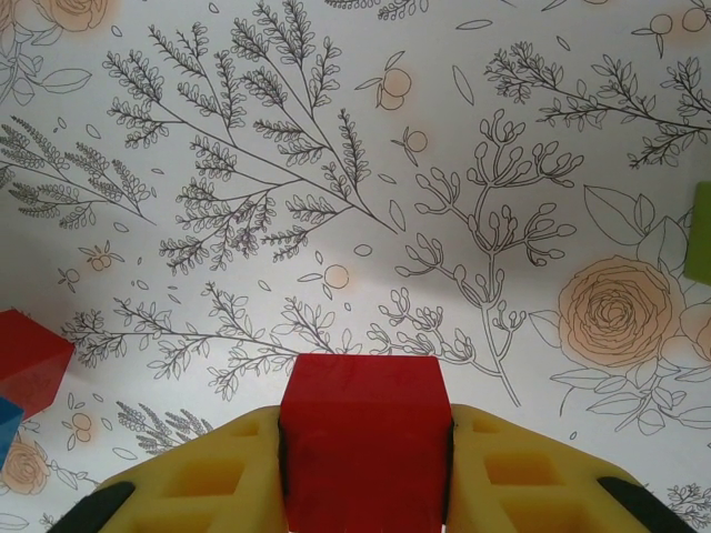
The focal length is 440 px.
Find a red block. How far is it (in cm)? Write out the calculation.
Position in the image: (367, 419)
Edge pixels: (284, 443), (449, 443)
Size in pixels = 449 - 284 = 165 px
Actual size ≈ 3.0 cm
Depth = focal length × actual size / size in pixels = 440 × 3.0 / 165 = 8.0 cm
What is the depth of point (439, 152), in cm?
14.6
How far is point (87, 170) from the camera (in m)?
0.165
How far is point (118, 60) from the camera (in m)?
0.156
